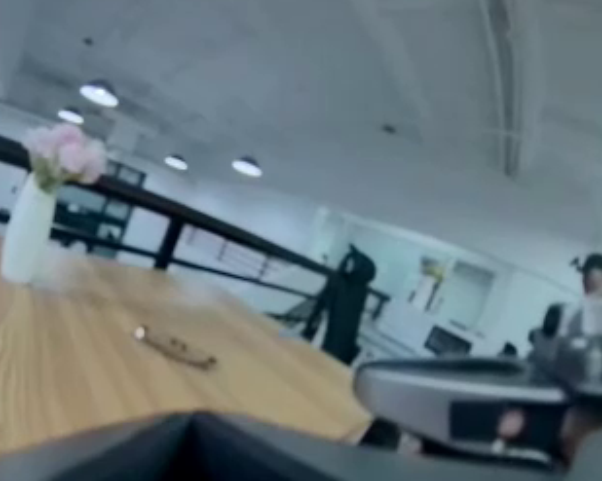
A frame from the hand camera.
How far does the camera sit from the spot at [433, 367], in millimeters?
147
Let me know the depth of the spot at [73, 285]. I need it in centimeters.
46.2
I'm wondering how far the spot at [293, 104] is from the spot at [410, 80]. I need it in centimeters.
173.3
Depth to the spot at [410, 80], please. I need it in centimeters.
368.1
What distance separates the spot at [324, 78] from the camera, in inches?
154.5
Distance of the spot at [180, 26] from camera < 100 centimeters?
no
